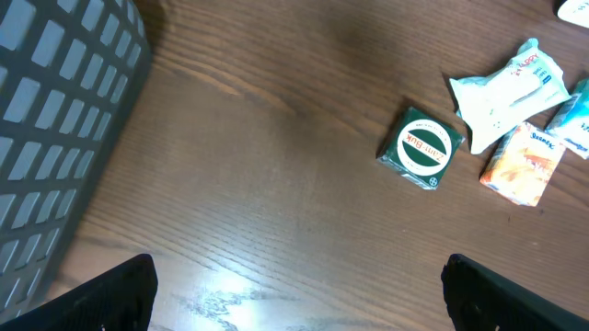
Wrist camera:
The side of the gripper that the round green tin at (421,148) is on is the right.
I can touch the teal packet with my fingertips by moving 21 cm to the right, 1 cm up and 23 cm forward.
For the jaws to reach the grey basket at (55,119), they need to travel 16 cm to the left, 1 cm up and 12 cm forward.
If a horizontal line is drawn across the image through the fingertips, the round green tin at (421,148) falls above it.
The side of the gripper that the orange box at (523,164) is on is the right.
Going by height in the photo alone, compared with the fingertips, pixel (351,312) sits lower.
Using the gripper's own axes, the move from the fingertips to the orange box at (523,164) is 23 cm to the right, 6 cm down and 20 cm forward.
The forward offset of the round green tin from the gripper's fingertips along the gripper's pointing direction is 20 cm.
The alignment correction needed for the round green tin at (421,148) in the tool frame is 12 cm to the right and 4 cm down.
